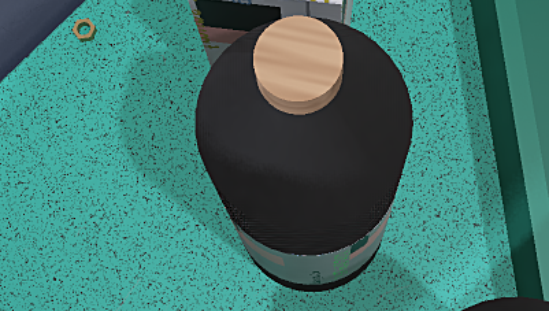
Q: Of the two, the bottle at pixel (305, 147) and the spot at pixel (479, 128), which is closest to the camera? Tell me briefly.
A: Looks like the bottle at pixel (305, 147).
Q: How far away from the viewer does the spot at pixel (483, 166) sit? Tell me briefly.
A: I'd estimate 26.4 in.
Q: How far is the spot at pixel (345, 56) from me, looking through this camera? Tell me briefly.
A: That's 15.7 in.
Q: Please give distance of the spot at pixel (479, 128) from the bottle at pixel (305, 147). Tell me briefly.
A: Somewhere around 11.9 in.
Q: Figure out the depth difference between the spot at pixel (2, 215) and the closer spot at pixel (338, 15)
Tell me briefly.
A: 6.2 in more distance.
Q: Give me the range from the camera to the spot at pixel (352, 269). Tell me briefly.
A: Estimated at 23.7 in.
Q: How far from the camera would you say the spot at pixel (67, 106) is? Tell me briefly.
A: Roughly 27.2 in.
